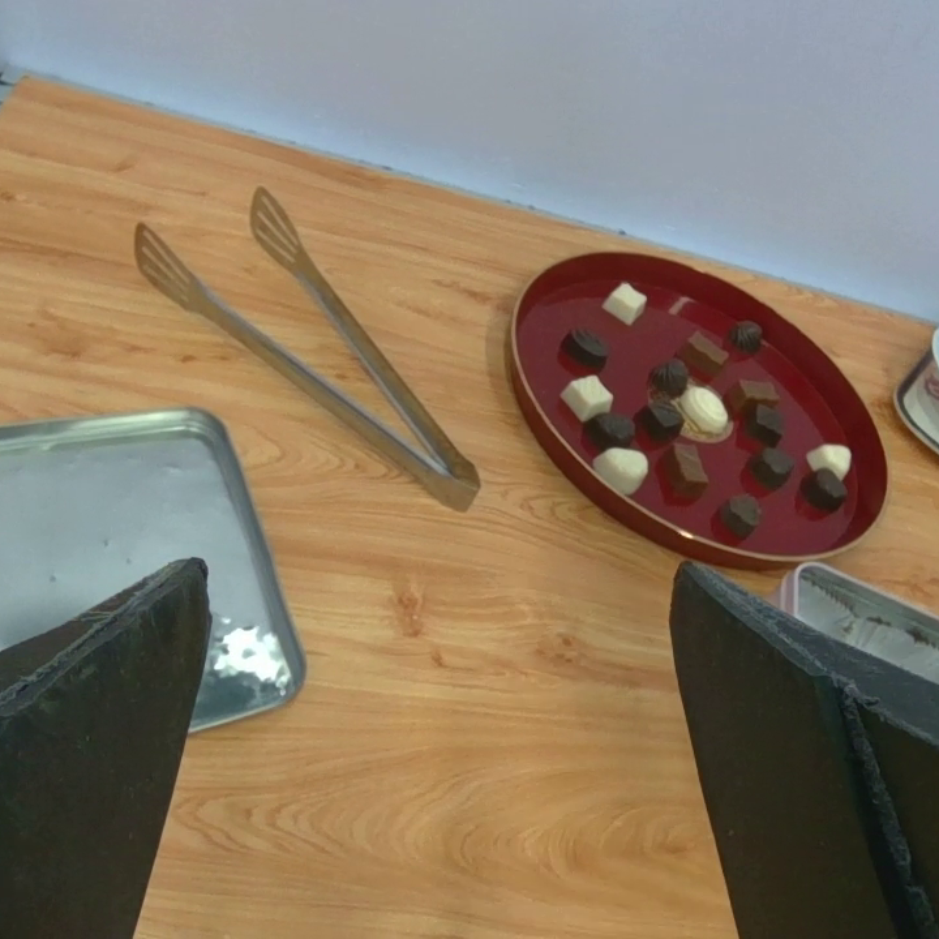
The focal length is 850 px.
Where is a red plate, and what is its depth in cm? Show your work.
Position in the image: (800, 532)
Endpoints: (520, 298), (869, 530)
Apparent span = √((869 − 520)² + (530 − 298)²) = 419 px
Physical span ≈ 29.9 cm
Distance from the camera = focal length × physical span ÷ apparent span = 850 × 29.9 ÷ 419 = 60.7 cm
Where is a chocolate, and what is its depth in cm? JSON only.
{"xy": [584, 347], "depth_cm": 61.9}
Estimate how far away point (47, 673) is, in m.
0.09
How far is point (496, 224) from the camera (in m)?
0.72
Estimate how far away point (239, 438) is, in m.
0.50
